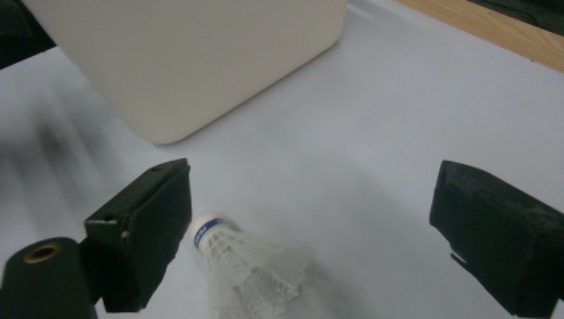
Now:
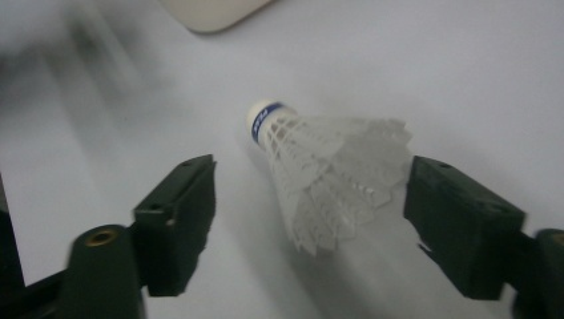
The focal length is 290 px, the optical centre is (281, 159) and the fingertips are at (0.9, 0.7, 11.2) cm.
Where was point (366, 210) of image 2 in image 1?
[281, 303]
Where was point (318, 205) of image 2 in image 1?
[245, 300]
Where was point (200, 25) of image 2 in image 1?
[158, 141]
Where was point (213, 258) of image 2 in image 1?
out of view
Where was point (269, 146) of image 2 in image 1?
[208, 255]
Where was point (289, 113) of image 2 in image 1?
[228, 228]
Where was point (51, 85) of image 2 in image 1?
[16, 185]
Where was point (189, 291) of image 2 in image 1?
out of view
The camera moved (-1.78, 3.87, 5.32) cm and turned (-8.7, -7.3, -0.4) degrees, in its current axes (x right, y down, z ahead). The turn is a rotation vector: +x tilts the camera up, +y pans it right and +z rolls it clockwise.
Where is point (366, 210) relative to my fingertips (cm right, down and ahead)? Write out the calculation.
In image 1: (281, 303)
Lens distortion: small
Corrected for the turn = (281, 303) rotated by (8.7, 7.3, 0.4) degrees = (316, 253)
Disparity in x = 316 − 366 = -50 px
Pixels from centre = 316 − 281 = 35 px
Depth = (focal length × move right − pixels from centre × move ahead) ÷ disparity = (290 × (-1.78) − 35 × 5.32) ÷ (-50) = (-516.2 − 186.2) ÷ (-50) = -702.4 ÷ (-50) = 14.0 cm
Right of the camera = (x − centre x) × depth ÷ focal length = (366 − 281) × 14.0 ÷ 290 = 4.1 cm
Down from the camera = (y − centre y) × depth ÷ focal length = (210 − 159) × 14.0 ÷ 290 = 2.5 cm
From the fingertips = (right, down, depth) − fingertips = (4.1, 2.5, 14.0) − (0.9, 0.7, 11.2) = (3.2, 1.8, 2.8) cm
Between the fingers? no
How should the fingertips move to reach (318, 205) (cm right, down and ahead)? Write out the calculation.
In image 1: (245, 300)
Lens distortion: small
Corrected for the turn = (245, 300) rotated by (8.7, 7.3, 0.4) degrees = (282, 248)
Disparity in y = 248 − 205 = 43 px
Pixels from centre = 248 − 159 = 89 px
Depth = (focal length × move down − pixels from centre × move ahead) ÷ disparity = (290 × 3.87 − 89 × 5.32) ÷ 43 = (1122.3 − 473.48) ÷ 43 = 648.82 ÷ 43 = 15.1 cm
Right of the camera = (x − centre x) × depth ÷ focal length = (318 − 281) × 15.1 ÷ 290 = 1.9 cm
Down from the camera = (y − centre y) × depth ÷ focal length = (205 − 159) × 15.1 ÷ 290 = 2.4 cm
From the fingertips = (right, down, depth) − fingertips = (1.9, 2.4, 15.1) − (0.9, 0.7, 11.2) = (1.0, 1.7, 3.9) cm
Between the fingers? no
